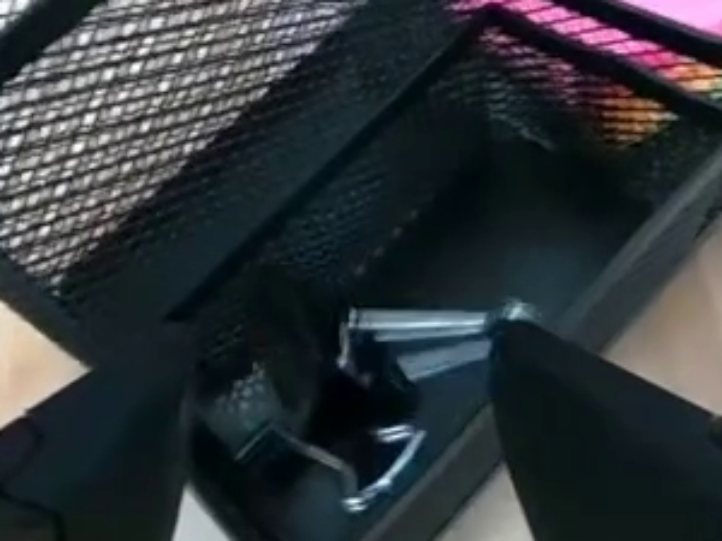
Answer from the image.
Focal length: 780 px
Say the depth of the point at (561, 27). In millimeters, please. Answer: That's 157 millimeters.
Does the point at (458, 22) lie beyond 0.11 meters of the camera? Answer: yep
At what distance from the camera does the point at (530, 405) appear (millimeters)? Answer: The camera is 96 millimeters from the point at (530, 405).
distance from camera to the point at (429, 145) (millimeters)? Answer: 170 millimeters.
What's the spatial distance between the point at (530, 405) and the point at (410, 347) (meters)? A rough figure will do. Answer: Around 0.06 meters.
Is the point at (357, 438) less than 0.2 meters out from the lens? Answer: yep
